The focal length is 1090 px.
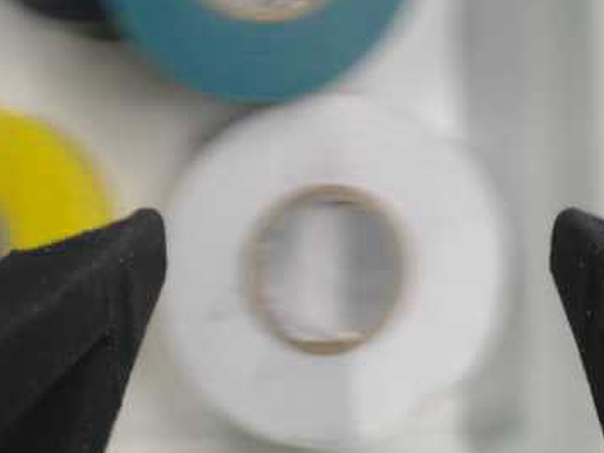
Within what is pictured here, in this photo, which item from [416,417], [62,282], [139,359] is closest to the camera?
[62,282]

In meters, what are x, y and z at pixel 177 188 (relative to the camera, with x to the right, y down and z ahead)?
(-0.029, -0.009, 0.257)

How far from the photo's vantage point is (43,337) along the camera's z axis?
11.9 centimetres

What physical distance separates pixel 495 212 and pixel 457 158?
0.046ft

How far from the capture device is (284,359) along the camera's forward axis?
0.761ft

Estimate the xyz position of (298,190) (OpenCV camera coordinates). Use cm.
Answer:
(-0.1, -0.8, 23.3)

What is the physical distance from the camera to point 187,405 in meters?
0.253

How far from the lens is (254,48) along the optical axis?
0.745ft

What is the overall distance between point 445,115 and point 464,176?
0.072 ft

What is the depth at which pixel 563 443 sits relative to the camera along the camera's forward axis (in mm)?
218

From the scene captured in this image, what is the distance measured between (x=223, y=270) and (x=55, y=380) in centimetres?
10.7

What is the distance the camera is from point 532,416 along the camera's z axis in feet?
0.771

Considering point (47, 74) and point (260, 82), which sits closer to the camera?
point (260, 82)

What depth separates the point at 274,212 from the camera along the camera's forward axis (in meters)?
0.234

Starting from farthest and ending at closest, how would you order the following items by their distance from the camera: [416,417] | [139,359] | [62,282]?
[139,359] → [416,417] → [62,282]

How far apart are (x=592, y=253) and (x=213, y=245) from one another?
0.109 m

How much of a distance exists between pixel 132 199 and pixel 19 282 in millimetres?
134

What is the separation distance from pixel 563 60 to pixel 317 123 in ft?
0.174

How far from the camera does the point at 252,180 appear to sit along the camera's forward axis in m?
0.235

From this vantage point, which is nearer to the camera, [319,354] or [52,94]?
[319,354]

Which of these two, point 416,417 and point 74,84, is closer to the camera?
point 416,417

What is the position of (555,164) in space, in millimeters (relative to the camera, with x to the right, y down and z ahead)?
(53, -13, 229)

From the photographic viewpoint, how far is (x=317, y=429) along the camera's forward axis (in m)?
0.230
